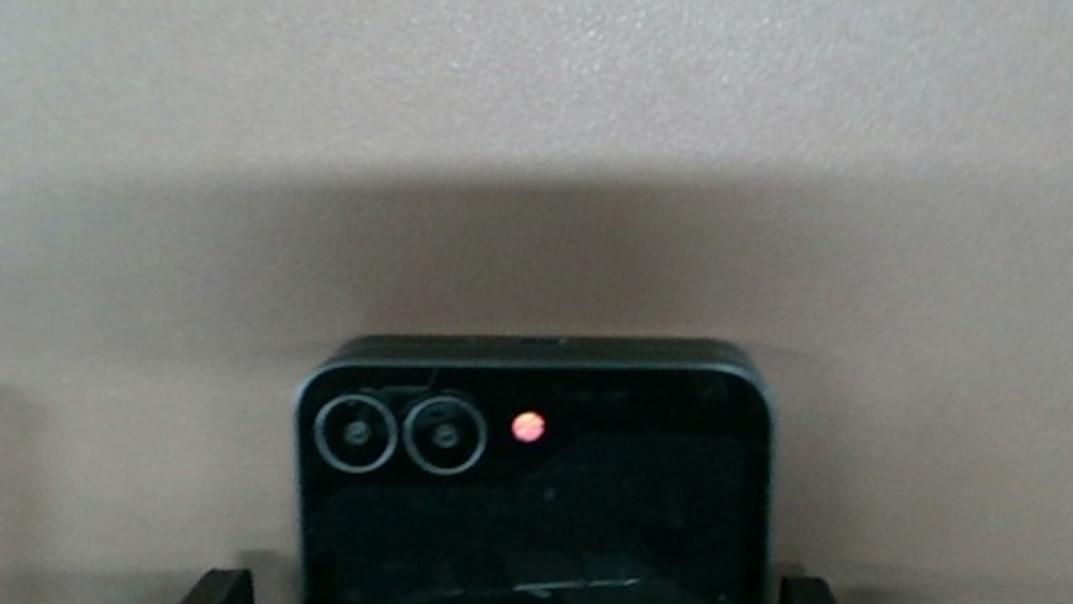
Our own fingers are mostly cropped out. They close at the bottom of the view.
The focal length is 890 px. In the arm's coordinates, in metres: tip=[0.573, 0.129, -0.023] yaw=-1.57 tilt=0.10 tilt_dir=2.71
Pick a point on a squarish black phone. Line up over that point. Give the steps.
Squarish black phone: pixel (534, 550)
Going straight down, the gripper lands at: (518, 594)
Offset right in the picture ≈ 0.006 m
Offset up in the picture ≈ 0.023 m
Picture right, in the arm's axes = (cos(yaw), sin(yaw)) = (cos(-1.57), sin(-1.57)) = (0.001, -1.000)
Picture up, in the arm's axes = (-sin(yaw), cos(yaw)) = (1.000, 0.001)
Move = offset right × picture right + offset up × picture up = 0.006 × (0.001, -1.000) + 0.023 × (1.000, 0.001) = (0.023, -0.006) m
New position = tip + move = (0.573, 0.129) + (0.023, -0.006) = (0.596, 0.123) m
Length of the move = √(0.023² + (-0.006)²) = 0.024 m
Lined up before the move (within 0.02 m)? 0.024 ≥ 0.02, so no
